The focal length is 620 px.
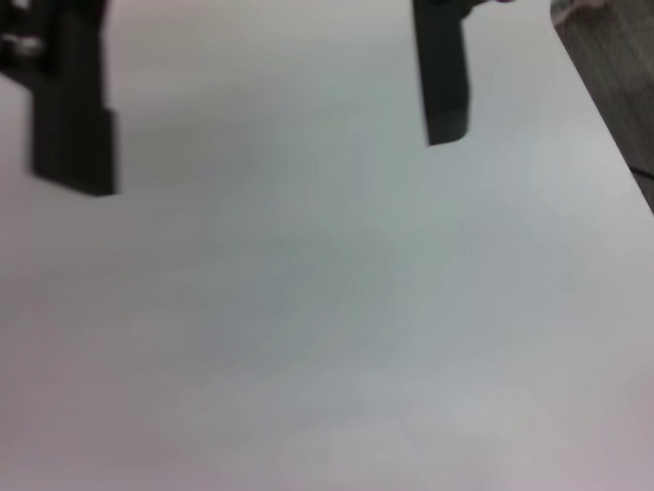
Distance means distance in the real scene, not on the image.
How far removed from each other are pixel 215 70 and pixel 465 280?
17.4 cm

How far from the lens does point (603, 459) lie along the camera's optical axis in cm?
23.8

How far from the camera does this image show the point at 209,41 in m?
0.348

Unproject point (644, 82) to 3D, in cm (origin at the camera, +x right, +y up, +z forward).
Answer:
(68.1, 35.1, 136.5)

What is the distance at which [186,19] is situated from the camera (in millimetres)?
356

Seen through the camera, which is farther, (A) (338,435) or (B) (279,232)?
(B) (279,232)

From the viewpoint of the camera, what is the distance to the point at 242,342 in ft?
0.854

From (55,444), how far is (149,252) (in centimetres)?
8.7

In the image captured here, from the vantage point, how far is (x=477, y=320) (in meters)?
0.265

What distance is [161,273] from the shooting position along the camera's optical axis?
0.276 m

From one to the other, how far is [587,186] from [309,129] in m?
0.137

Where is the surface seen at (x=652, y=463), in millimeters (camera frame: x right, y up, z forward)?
(122, -82, 237)

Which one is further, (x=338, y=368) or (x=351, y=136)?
(x=351, y=136)

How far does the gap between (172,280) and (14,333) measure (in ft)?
0.221

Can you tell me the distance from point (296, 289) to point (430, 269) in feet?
0.196

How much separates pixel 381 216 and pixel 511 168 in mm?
69

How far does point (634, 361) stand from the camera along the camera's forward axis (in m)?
0.257

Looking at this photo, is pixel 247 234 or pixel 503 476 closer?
pixel 503 476

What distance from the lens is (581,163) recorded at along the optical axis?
1.000ft

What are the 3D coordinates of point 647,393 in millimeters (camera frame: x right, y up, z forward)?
(126, -58, 250)

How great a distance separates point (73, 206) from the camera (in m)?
0.294
